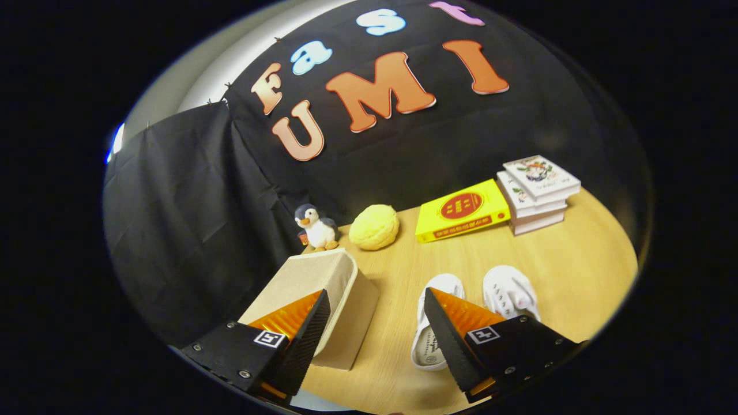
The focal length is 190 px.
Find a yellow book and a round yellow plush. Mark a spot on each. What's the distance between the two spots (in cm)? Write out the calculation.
Yellow book: at (473, 208), depth ≈ 46.6 cm
Round yellow plush: at (375, 226), depth ≈ 54.7 cm
Difference in the image plane ≈ 27.1 cm
Depth difference = 54.7 - 46.6 = 8.1 cm
Total distance = √(difference in the image plane² + depth difference²) = √(27.1² + 8.1²) = 28.3 cm
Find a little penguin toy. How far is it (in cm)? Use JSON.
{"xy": [321, 229], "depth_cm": 71.4}
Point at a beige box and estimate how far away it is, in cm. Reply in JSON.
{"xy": [354, 297], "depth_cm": 32.2}
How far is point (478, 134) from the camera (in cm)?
55.3
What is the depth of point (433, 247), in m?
0.493
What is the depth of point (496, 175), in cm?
60.8
